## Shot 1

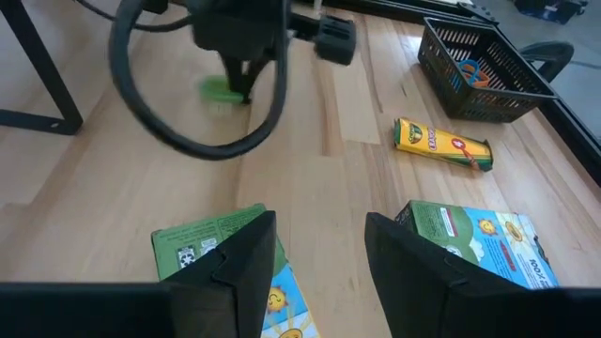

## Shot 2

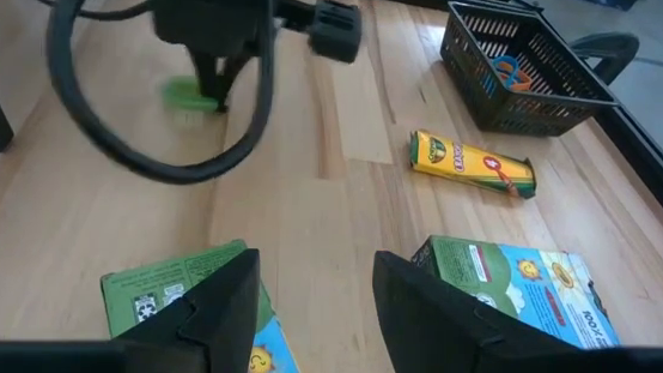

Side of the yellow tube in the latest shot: right.
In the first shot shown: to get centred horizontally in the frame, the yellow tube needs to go left.
